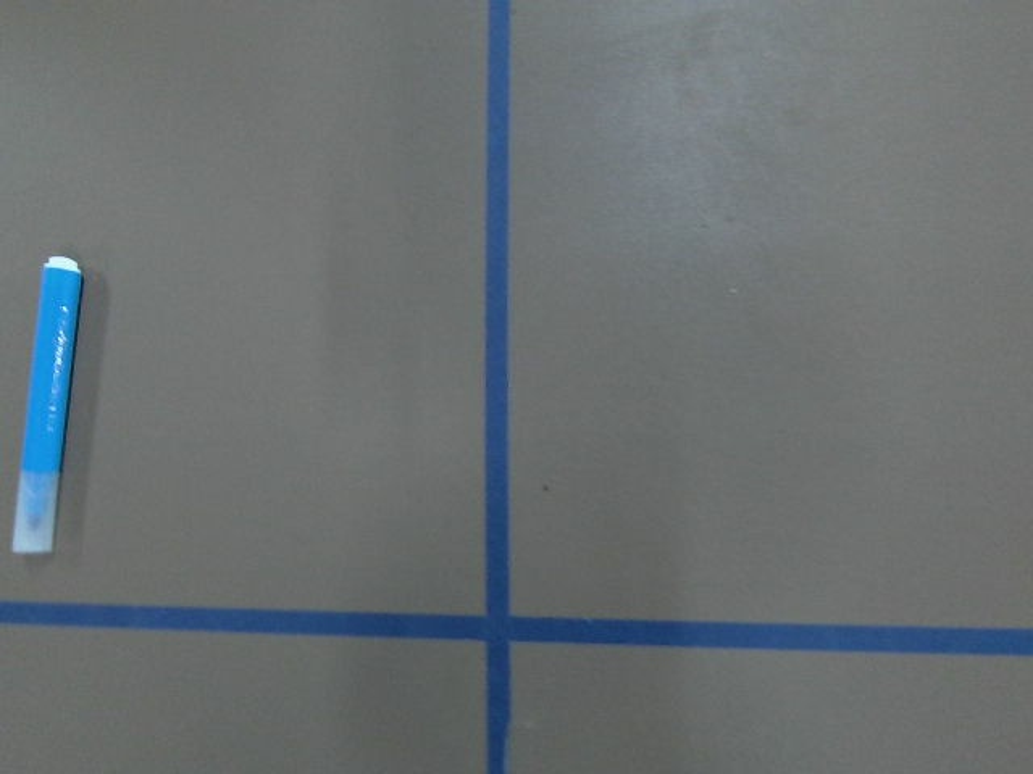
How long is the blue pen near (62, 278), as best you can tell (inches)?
Estimated 5.4 in.

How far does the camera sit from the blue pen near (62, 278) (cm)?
34.3 cm.

